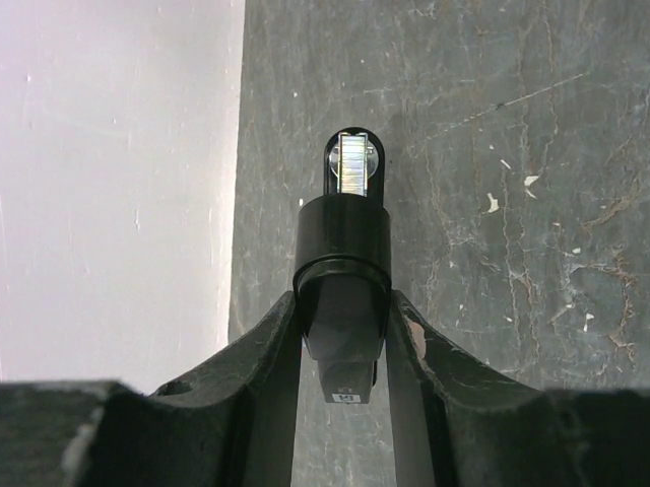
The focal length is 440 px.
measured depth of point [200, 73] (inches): 19.9
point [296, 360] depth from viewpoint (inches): 3.4
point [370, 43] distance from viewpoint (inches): 12.4
